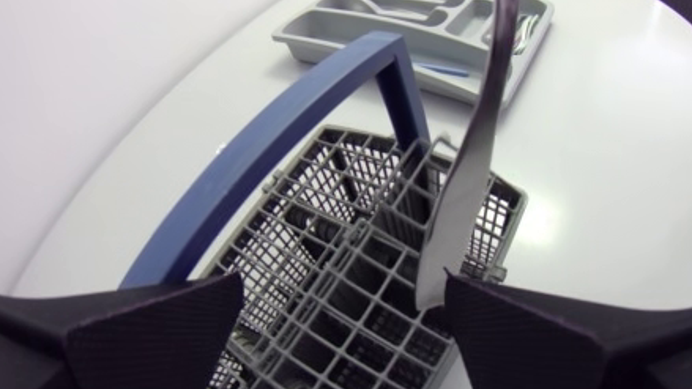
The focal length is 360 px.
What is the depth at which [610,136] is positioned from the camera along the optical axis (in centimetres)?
31.8

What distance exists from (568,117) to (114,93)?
27.96 inches

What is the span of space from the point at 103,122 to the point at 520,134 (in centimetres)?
66.4

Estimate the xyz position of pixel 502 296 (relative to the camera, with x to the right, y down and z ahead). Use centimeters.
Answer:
(3.2, 2.1, 6.7)

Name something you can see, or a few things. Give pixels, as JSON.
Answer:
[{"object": "organizer", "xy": [415, 13]}, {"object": "basket", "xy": [336, 359]}]

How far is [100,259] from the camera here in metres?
0.408

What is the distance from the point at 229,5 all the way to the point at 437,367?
760 mm

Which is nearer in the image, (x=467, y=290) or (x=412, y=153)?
(x=467, y=290)

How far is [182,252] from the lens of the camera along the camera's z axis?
0.303 feet

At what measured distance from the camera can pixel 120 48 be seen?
1.668 ft

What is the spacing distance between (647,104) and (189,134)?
648 millimetres

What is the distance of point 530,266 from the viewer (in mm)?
272

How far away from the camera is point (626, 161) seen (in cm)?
29.6

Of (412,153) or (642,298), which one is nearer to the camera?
(412,153)

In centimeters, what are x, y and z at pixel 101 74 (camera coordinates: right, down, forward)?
(-43.4, -21.0, 49.9)

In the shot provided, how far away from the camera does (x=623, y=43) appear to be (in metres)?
0.397

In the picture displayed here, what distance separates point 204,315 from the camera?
0.081 m

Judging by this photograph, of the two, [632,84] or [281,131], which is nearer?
[281,131]
